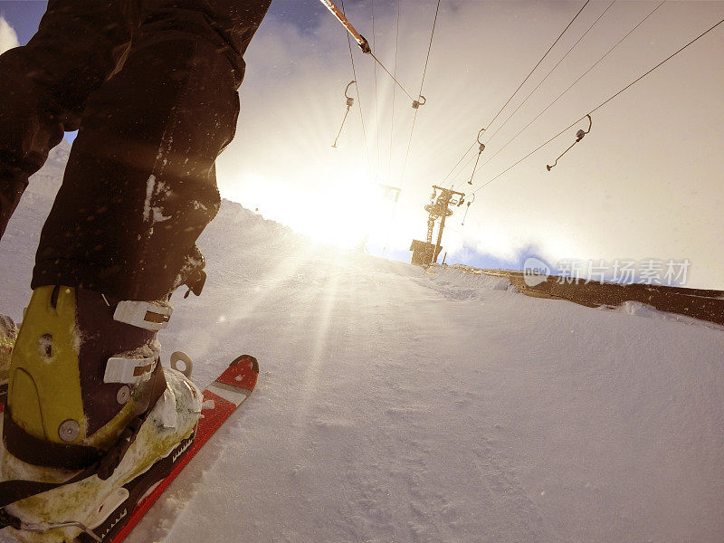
Along the camera's viewing axis, the boot buckle strap located at (143, 314) is 481 mm out.
The camera is separated from the spot at pixel (71, 307) by 469 mm.
Looking at the spot at pixel (701, 372) and the spot at pixel (212, 6), the camera sits closer to the spot at pixel (212, 6).
